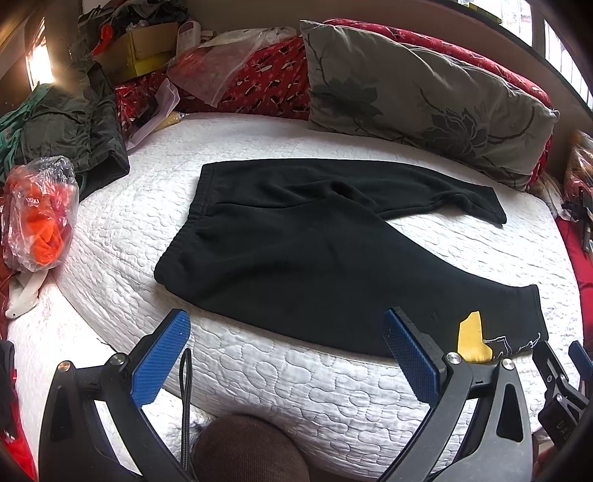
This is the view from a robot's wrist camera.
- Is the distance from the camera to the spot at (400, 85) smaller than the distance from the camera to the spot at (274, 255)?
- No
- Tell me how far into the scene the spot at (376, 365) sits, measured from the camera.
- That's 18.4 centimeters.
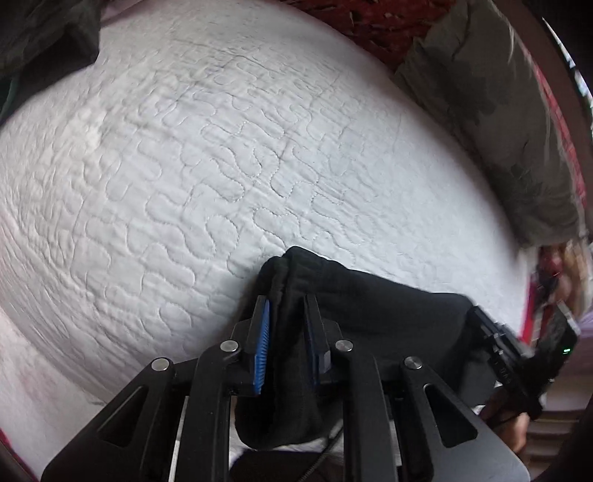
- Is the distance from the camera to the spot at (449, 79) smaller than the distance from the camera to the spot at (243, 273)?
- No
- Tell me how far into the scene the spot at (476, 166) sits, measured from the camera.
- That's 33.7 centimeters.
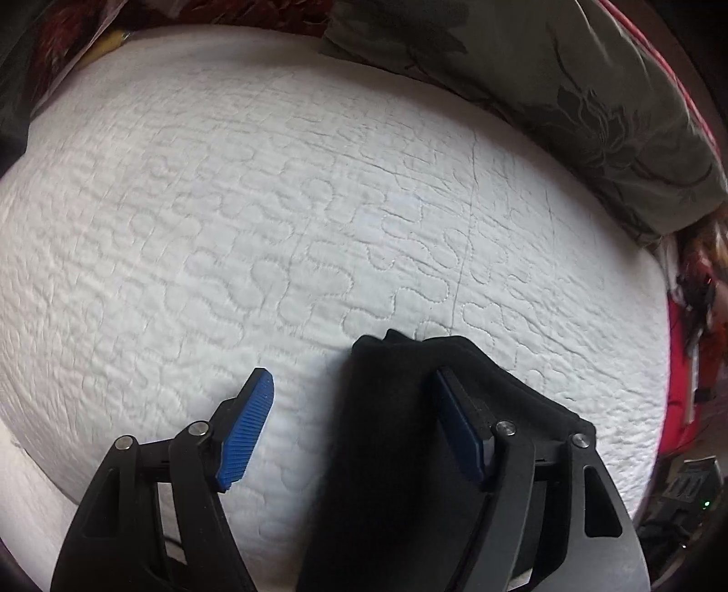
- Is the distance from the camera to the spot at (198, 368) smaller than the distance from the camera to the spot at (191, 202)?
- Yes
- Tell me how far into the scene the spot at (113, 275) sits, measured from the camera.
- That's 12.3 centimeters.
